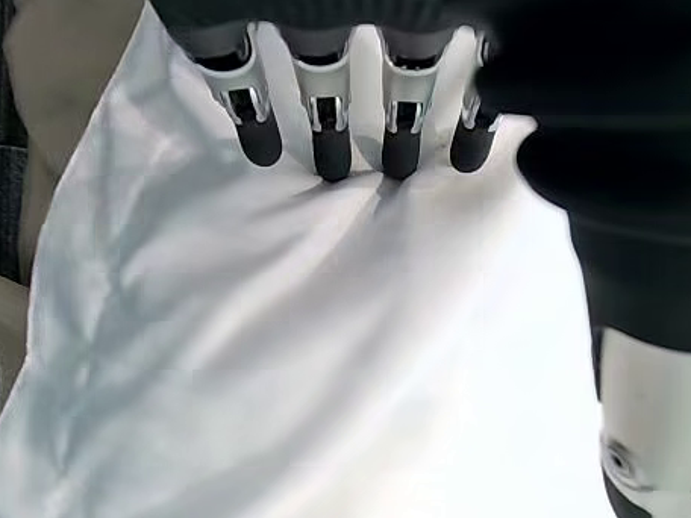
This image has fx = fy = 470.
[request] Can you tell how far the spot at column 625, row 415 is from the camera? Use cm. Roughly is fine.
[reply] approximately 7 cm
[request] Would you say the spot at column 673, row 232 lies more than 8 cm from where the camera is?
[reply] no
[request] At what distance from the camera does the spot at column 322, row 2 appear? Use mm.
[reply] approximately 71 mm
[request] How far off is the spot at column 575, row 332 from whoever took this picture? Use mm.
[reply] approximately 202 mm
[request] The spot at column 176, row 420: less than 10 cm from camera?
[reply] no
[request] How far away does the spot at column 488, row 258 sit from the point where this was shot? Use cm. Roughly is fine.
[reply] approximately 18 cm
